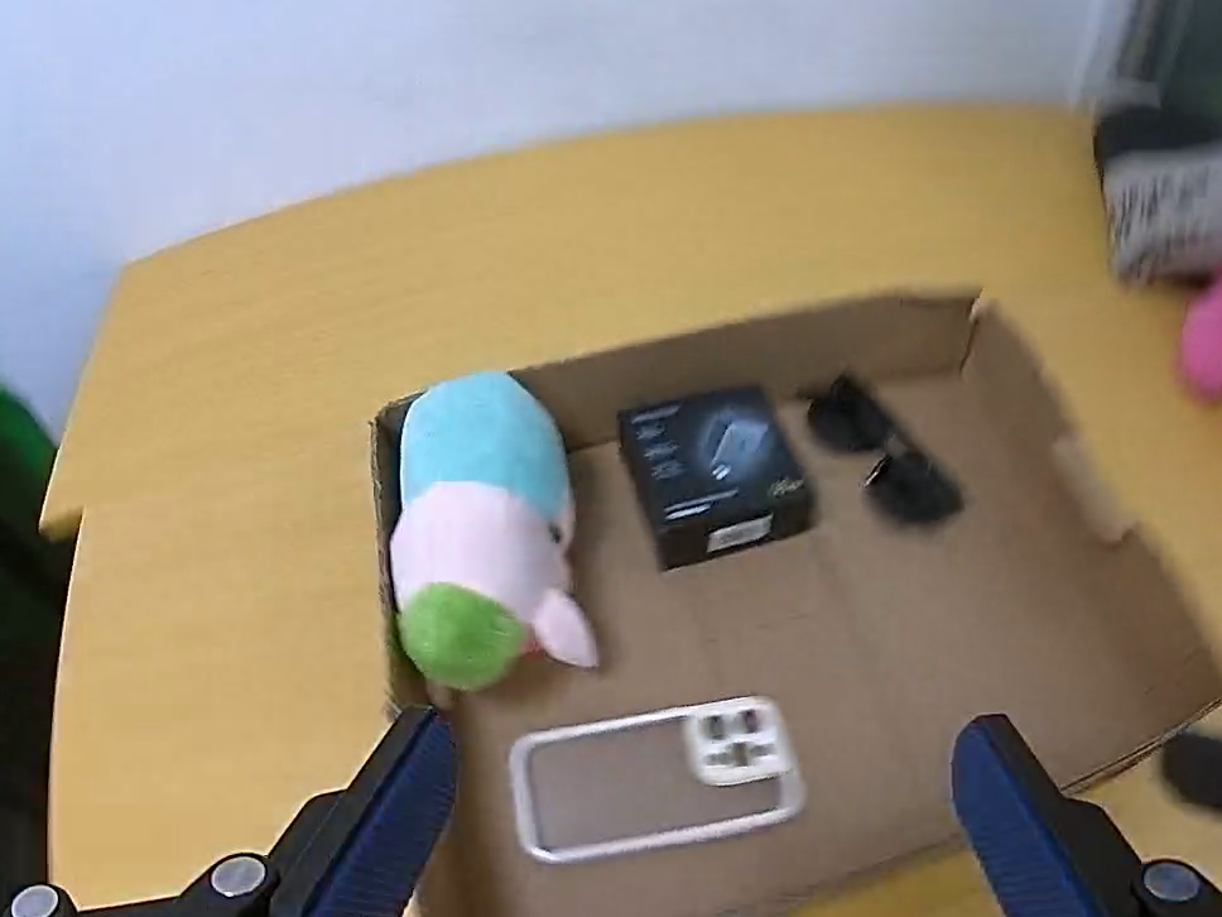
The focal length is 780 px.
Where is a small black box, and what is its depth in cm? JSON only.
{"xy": [721, 483], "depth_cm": 47.0}
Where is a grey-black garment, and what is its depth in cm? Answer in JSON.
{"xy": [1198, 210], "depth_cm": 60.9}
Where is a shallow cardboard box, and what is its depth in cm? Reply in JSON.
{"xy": [1037, 609], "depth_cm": 46.6}
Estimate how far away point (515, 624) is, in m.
0.385
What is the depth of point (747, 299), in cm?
64.2
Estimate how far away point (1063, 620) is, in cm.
46.1
